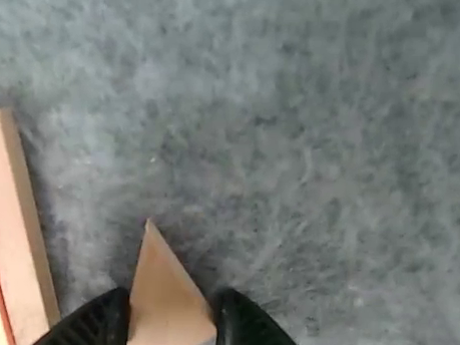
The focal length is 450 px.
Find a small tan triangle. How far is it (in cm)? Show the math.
Location: (170, 323)
Endpoints: (130, 303), (212, 321)
Apparent size = √((212 - 130)² + (321 - 303)²) = 84 px
Actual size ≈ 2.1 cm
Distance = focal length × actual size / apparent size = 450 × 2.1 / 84 = 11.2 cm
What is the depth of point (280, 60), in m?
0.101
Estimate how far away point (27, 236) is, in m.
0.107
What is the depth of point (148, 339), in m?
0.118
